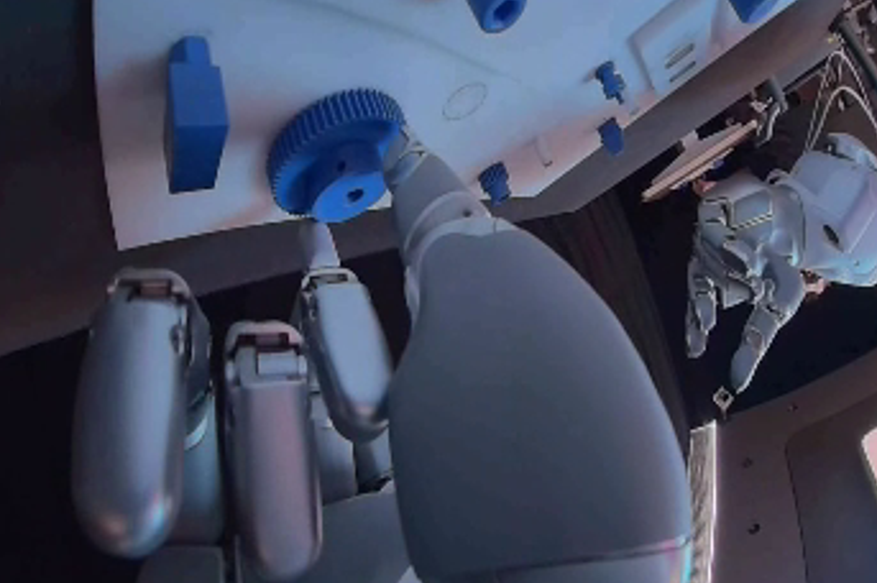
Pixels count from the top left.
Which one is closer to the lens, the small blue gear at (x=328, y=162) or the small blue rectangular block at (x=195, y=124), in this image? the small blue rectangular block
